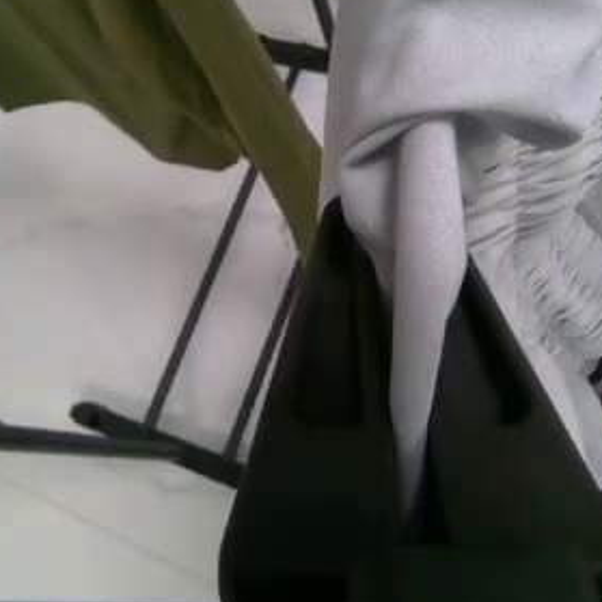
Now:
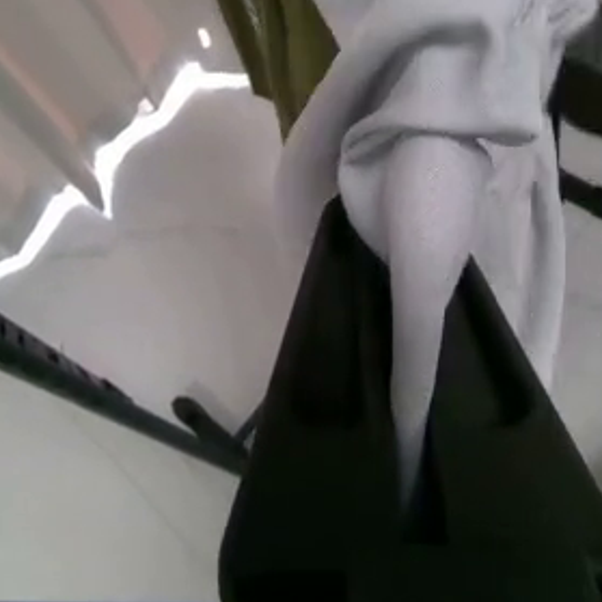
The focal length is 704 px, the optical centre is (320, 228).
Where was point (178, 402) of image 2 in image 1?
[76, 409]
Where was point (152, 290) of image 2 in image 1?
[15, 308]
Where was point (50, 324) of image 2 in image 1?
out of view
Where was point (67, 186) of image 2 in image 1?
out of view
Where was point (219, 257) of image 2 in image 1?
[74, 253]
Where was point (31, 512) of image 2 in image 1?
out of view
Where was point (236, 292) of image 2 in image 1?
[102, 281]
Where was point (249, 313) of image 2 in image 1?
[122, 298]
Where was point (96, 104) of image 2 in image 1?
out of view
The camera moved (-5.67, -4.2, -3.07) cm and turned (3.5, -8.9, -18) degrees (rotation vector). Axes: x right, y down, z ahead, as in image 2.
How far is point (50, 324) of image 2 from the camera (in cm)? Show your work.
Same point in image 1: out of view, so can't triangulate
Depth ≈ 135.8 cm
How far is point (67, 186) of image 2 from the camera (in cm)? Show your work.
Same point in image 1: out of view, so can't triangulate
Depth ≈ 139.9 cm
